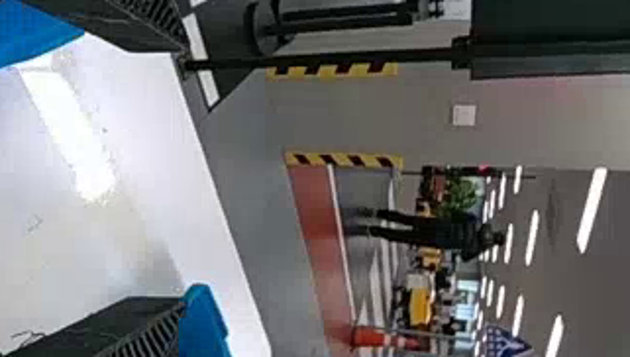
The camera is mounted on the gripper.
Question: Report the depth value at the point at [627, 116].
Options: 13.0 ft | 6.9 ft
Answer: 6.9 ft

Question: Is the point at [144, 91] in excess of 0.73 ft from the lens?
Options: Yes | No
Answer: Yes

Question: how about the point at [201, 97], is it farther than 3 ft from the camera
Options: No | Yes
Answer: Yes

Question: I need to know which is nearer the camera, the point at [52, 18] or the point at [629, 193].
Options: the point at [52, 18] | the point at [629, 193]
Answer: the point at [52, 18]

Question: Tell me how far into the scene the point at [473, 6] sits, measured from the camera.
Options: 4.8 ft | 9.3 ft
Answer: 4.8 ft

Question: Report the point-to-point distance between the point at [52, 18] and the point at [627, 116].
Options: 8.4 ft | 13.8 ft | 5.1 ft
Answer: 8.4 ft

